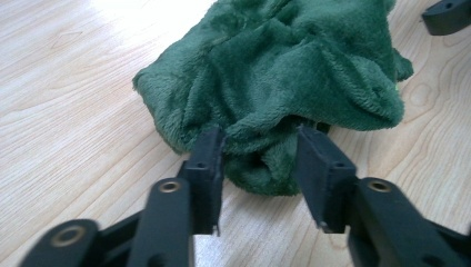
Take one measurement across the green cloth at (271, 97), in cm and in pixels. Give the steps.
Real size ≈ 13.0 cm
Edges: (143, 97), (399, 97)
Size in the image = 399 - 143 = 256 px
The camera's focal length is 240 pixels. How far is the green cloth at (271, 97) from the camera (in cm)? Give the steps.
Distance = focal length * real size / size in the image = 240 * 13.0 / 256 = 12.2 cm
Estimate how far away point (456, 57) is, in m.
0.192
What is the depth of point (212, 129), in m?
0.114
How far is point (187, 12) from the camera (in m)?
0.245
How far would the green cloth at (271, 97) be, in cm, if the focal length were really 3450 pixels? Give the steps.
Distance = focal length * real size / size in the image = 3450 * 13.0 / 256 = 175.2 cm
